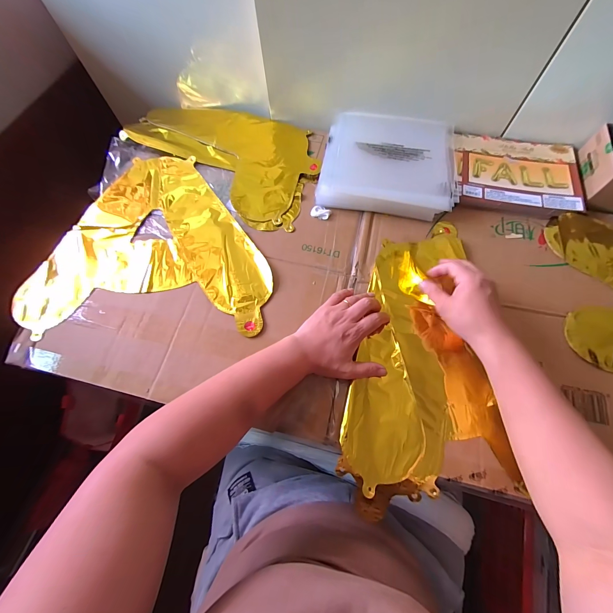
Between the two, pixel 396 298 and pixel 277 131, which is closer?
pixel 396 298

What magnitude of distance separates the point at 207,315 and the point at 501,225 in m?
0.512

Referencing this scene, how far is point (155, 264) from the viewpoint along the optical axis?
475 millimetres

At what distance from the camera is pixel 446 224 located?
1.606 feet

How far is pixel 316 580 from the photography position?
0.758ft

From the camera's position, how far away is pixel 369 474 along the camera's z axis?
13.65 inches

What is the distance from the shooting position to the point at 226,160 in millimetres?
568

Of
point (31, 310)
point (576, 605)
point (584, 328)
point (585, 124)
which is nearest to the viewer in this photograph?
point (576, 605)

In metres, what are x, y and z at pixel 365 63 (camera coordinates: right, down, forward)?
(0.114, -0.469, 0.552)

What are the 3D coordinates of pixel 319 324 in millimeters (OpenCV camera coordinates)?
(18, 24, 384)

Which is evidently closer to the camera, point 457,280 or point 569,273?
point 457,280

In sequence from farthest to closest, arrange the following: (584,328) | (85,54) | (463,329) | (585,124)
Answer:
(85,54), (585,124), (584,328), (463,329)

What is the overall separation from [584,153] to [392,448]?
621 mm

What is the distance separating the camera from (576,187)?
49.2 cm

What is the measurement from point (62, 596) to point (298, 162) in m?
0.614

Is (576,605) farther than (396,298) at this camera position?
No

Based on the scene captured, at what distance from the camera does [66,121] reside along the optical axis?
78.4cm

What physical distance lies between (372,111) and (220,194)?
0.379 metres

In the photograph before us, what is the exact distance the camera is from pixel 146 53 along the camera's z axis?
0.750 meters

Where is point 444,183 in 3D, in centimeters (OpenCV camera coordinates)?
(23.9, -21.2, 49.4)

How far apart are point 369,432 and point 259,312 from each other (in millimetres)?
226

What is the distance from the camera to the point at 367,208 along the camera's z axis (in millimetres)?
503

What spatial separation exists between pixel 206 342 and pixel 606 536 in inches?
17.65
